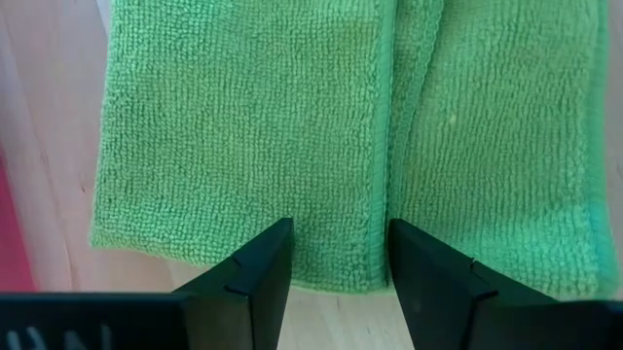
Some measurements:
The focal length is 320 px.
Input: From where this photo was taken, how far away is the point at (440, 283) (m)? Round it. Digits only.
Output: 0.07
Input: So which is further, the point at (62, 285) or the point at (103, 236)?
Output: point at (62, 285)
Input: What's the depth to the point at (399, 17) (m)? Round it. Digits only.
Output: 0.11
Input: Is the point at (73, 110) less than 0.3 m out from the lens? Return a boolean.
Output: true
Input: Report the depth value at the point at (318, 286). Report lengths in m. Round it. Digits only.
Output: 0.11
Input: Find the depth of the point at (567, 133). Report lengths in m. Round it. Digits only.
Output: 0.10
